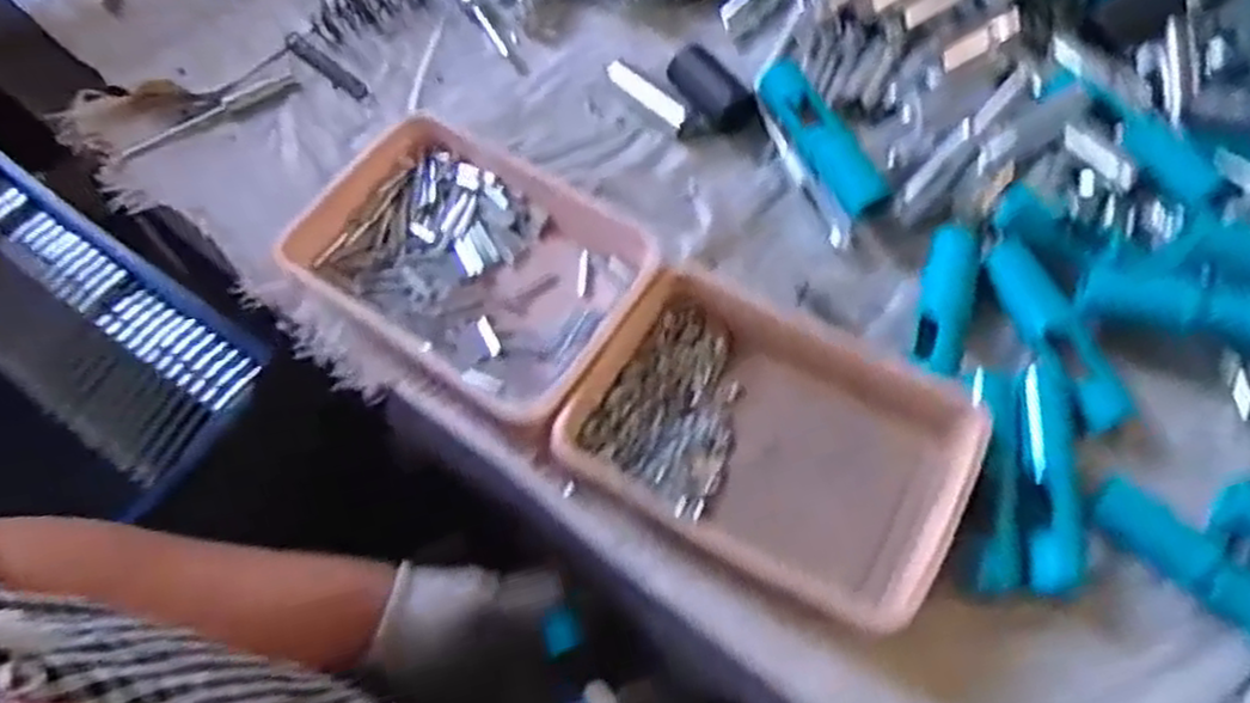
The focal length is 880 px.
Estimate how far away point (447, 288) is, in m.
0.51
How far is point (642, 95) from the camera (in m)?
0.61
